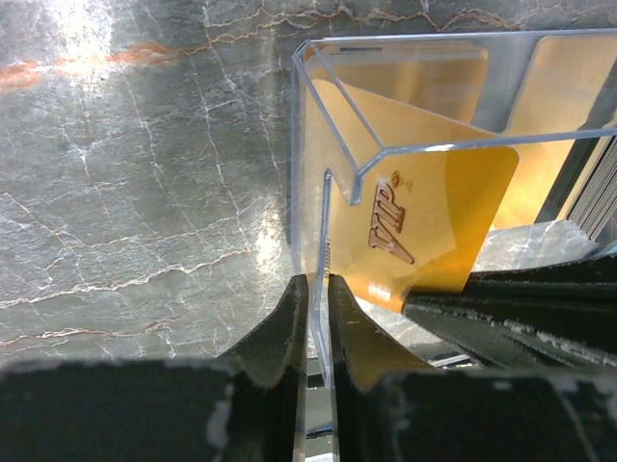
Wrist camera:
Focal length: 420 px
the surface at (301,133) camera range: 14 centimeters
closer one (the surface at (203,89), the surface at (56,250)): the surface at (203,89)
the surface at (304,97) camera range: 13 centimeters
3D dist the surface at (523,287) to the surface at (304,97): 9 centimeters
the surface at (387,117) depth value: 12 centimeters
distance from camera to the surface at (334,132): 12 centimeters
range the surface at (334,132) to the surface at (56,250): 11 centimeters
